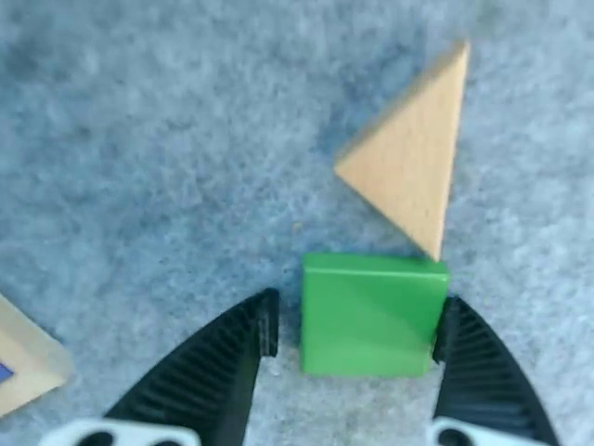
Question: In top-left-origin pixel coordinates, would checking whether the y of the green square is below the y of the plain wooden triangle numerically return true?
a: no
b: yes
Answer: a

Question: With y measured upward from the image's bottom edge, is the y of the green square less than the y of the plain wooden triangle?
a: no
b: yes
Answer: b

